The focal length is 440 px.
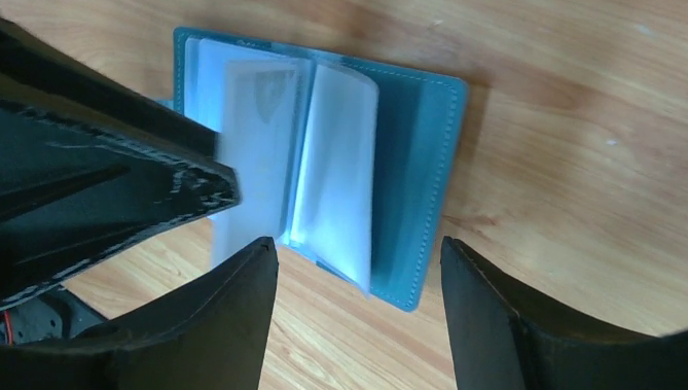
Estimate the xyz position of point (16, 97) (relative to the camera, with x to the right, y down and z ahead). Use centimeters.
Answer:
(-7.6, -2.3, 10.4)

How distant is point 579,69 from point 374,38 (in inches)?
3.30

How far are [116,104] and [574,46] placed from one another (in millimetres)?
161

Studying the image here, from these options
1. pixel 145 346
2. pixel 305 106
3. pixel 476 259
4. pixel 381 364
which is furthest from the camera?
pixel 381 364

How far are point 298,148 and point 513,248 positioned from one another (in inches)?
4.24

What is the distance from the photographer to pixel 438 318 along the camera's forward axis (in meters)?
0.217

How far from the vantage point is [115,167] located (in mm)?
125

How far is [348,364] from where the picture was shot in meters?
0.250

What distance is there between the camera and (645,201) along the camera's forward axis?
164 millimetres

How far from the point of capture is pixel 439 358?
223 mm

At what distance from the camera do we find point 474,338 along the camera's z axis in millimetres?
100

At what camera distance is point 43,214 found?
4.85 inches

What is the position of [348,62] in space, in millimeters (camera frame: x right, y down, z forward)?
(2, -60, 199)

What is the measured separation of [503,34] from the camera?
0.170m

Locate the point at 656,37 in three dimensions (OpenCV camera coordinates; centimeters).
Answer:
(10.9, -5.5, 14.9)

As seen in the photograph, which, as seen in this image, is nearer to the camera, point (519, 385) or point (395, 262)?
point (519, 385)

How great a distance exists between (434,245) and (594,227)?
0.068 meters

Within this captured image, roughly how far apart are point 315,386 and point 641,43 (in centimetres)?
23.8

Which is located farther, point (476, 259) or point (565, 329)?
point (476, 259)

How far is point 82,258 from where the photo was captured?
0.422ft

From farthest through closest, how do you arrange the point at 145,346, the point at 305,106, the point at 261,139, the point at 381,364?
the point at 381,364 > the point at 305,106 > the point at 261,139 > the point at 145,346

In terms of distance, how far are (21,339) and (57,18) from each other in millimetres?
275

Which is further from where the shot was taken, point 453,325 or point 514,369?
point 453,325
